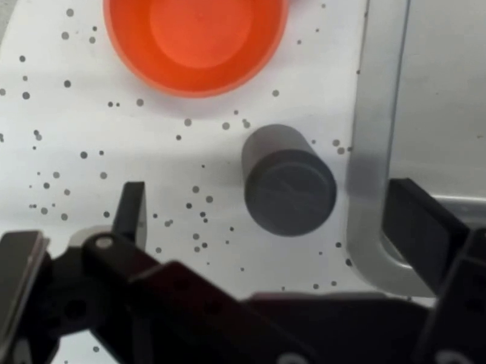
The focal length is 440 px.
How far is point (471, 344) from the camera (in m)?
0.071
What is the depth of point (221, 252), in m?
0.196
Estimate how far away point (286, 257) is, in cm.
19.3
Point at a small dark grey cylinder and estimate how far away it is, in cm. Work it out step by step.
Pixel: (288, 177)
Opposite edges: (248, 209), (316, 155)
Size in pixels = sqrt((316 - 248)**2 + (209 - 155)**2) = 87 px
True size ~ 2.6 cm
Depth = focal length * true size / size in pixels = 440 * 2.6 / 87 = 13.1 cm
